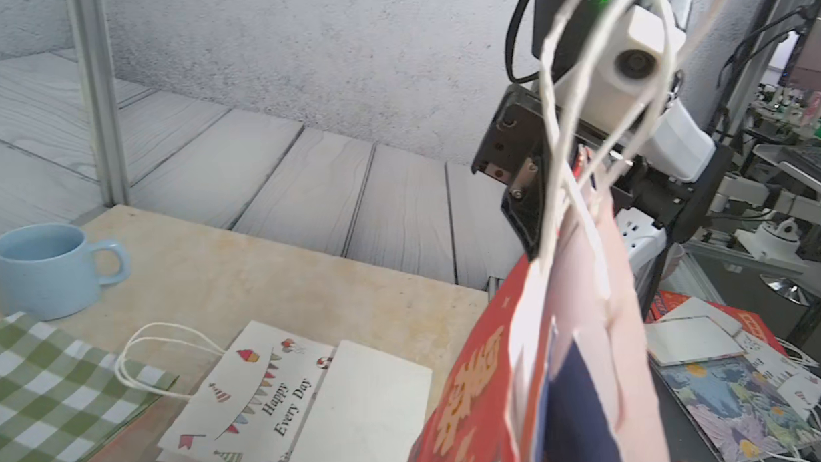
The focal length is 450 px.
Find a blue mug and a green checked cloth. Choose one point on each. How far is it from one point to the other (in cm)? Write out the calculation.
Blue mug: at (50, 284), depth ≈ 54.0 cm
Green checked cloth: at (59, 403), depth ≈ 47.9 cm
Gap in the image plane ≈ 13.0 cm
Depth gap = 54.0 - 47.9 = 6.1 cm
Distance = √(gap in the image plane² + depth gap²) = √(13.0² + 6.1²) = 14.4 cm
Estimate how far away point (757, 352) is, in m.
0.831
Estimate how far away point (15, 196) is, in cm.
63.2
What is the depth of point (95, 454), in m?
0.450
